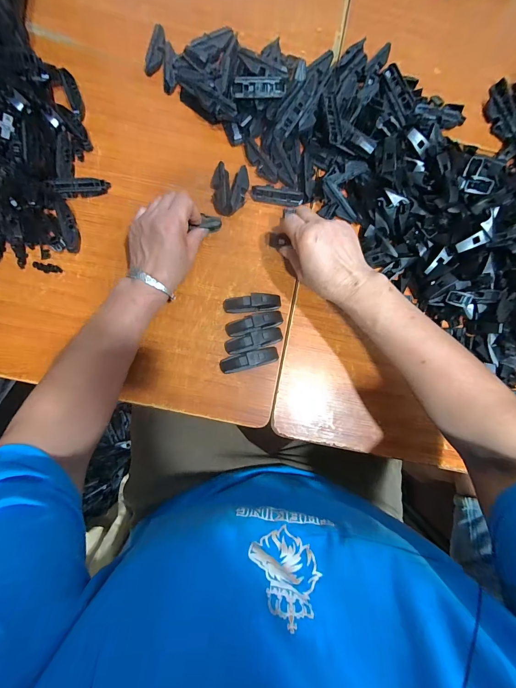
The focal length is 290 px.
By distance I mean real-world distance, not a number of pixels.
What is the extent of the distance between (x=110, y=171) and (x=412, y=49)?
1.783ft

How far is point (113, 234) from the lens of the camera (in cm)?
41.2

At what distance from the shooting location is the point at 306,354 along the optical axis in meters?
0.402

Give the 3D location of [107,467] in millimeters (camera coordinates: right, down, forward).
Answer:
(-439, 361, 851)

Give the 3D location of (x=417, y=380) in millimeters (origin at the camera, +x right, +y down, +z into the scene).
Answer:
(162, 37, 298)

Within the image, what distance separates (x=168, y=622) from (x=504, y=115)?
77.0 centimetres

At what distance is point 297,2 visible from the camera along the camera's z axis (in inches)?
19.73

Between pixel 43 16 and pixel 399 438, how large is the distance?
0.827 m

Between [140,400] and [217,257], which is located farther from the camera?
[217,257]

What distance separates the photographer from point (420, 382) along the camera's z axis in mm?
296

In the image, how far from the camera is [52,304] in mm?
390

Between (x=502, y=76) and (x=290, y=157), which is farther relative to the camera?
(x=502, y=76)

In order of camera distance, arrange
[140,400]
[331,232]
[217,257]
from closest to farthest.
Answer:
[331,232], [140,400], [217,257]

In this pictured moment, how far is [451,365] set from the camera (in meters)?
0.282

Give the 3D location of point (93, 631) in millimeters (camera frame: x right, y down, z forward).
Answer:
(-101, 176, 178)

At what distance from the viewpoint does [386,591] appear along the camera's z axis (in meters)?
0.209

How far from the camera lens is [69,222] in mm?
396

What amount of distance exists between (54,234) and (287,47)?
0.480 meters

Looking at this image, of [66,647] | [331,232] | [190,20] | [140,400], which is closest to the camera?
[66,647]

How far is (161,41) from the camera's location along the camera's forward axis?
45.4 centimetres

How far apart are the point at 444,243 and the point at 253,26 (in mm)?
472

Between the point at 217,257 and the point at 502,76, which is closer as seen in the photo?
the point at 217,257

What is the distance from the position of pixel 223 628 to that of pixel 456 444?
0.268 meters
